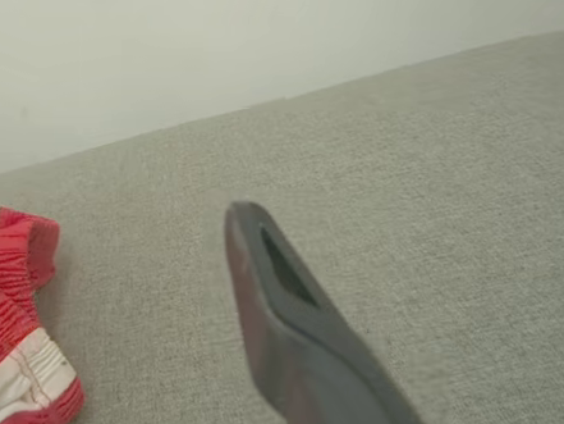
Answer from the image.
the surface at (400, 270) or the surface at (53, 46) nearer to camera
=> The surface at (400, 270) is in front.
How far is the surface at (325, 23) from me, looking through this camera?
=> About 64.2 cm.
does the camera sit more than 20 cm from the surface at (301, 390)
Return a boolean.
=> false
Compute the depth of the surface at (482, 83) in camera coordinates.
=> It's roughly 45.0 cm from the lens.
